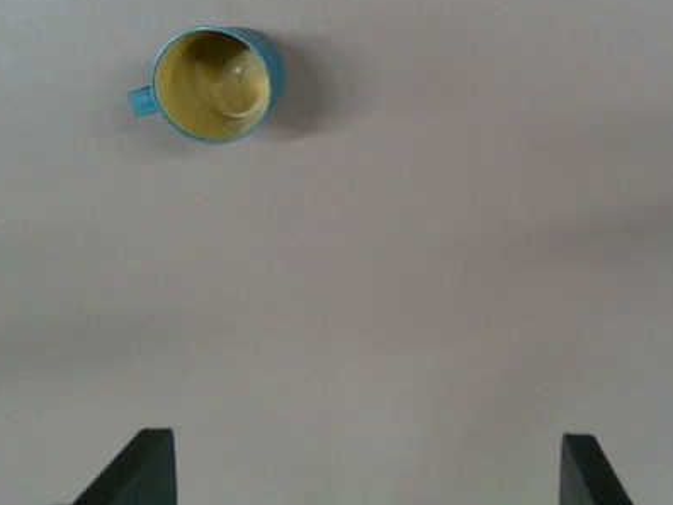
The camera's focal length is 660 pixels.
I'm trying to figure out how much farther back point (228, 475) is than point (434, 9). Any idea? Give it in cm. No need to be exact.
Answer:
About 18 cm.
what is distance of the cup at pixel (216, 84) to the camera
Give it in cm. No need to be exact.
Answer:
About 55 cm.
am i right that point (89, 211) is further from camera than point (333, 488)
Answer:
Nope.
